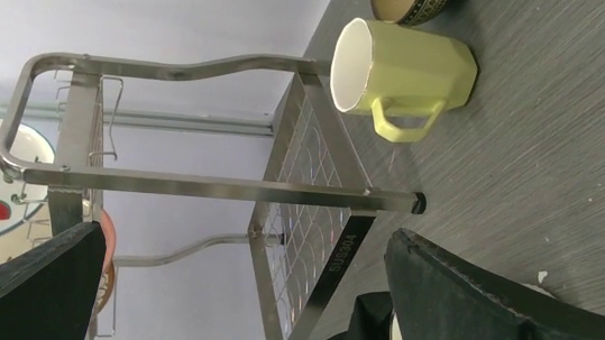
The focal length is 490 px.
Please work out how wide the mug seen at [405, 70] is.
[A] 64 millimeters
[B] 124 millimeters
[B]
Where along the depth axis is the mug seen at [405, 70], counting from the camera?
[A] 84 millimeters
[B] 236 millimeters
[C] 397 millimeters
[D] 140 millimeters
[C]
